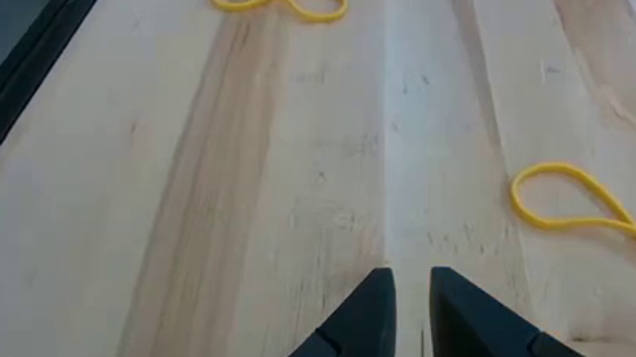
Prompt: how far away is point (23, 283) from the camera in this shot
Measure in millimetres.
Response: 158 mm from the camera.

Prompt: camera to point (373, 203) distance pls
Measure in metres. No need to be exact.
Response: Close to 0.17 m.

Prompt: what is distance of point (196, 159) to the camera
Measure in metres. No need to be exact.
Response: Its depth is about 0.19 m.

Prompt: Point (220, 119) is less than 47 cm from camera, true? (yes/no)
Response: Yes

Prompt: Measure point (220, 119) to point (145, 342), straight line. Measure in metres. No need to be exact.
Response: The distance is about 0.09 m.

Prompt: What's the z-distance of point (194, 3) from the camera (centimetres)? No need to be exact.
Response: 26 cm from the camera.

